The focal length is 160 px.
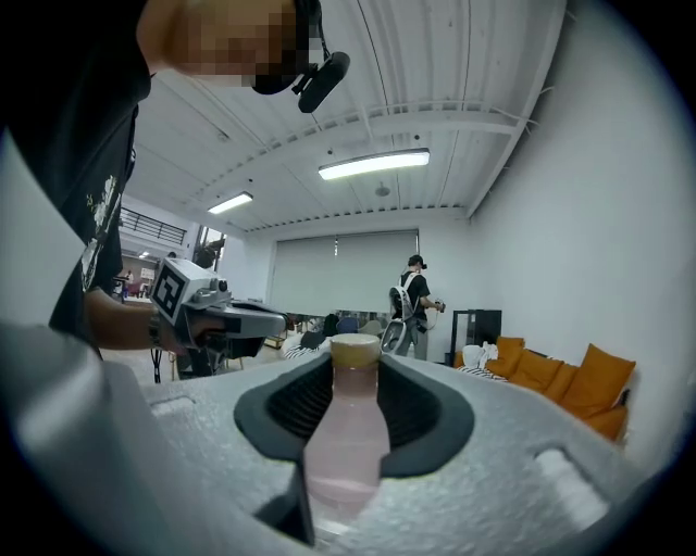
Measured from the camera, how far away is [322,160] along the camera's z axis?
202.2 centimetres

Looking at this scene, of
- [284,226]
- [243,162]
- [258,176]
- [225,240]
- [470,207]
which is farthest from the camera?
[225,240]

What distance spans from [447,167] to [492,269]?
5.712 feet

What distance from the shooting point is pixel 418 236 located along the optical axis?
10.585ft

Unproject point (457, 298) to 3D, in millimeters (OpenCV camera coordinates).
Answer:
(2003, 441, 2750)

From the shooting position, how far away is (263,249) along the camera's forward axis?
4.288 metres

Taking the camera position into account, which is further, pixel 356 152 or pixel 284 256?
pixel 284 256

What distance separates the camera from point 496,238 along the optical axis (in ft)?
6.587

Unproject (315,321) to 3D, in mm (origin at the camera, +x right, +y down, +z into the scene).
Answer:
(-805, 1096, 3658)

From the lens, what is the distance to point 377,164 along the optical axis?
5.256 feet

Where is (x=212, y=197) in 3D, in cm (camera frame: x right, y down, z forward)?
(-287.9, -162.3, 262.3)

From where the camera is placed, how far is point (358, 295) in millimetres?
3566

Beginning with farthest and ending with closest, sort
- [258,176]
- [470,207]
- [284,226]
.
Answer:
[284,226]
[470,207]
[258,176]

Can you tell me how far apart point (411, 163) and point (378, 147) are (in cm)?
55.0

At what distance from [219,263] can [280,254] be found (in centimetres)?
289.2

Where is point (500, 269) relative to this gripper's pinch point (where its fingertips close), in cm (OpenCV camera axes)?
(223.1, -12.6, 182.0)

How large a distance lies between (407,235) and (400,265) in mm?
690

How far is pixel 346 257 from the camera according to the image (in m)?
3.730

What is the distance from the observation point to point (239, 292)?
172.14 inches

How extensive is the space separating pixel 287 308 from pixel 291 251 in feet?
4.982

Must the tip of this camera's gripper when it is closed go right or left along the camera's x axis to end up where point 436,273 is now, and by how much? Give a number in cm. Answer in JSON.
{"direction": "right", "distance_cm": 166.8}

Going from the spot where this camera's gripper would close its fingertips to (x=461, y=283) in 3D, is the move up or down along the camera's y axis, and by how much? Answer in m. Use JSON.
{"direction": "down", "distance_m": 0.122}

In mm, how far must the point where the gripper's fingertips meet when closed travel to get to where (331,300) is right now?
3685

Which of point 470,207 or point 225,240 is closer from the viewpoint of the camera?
point 470,207

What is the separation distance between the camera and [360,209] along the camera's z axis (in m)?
3.352

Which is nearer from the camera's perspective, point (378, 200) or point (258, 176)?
point (258, 176)

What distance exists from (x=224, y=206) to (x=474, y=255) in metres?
4.819
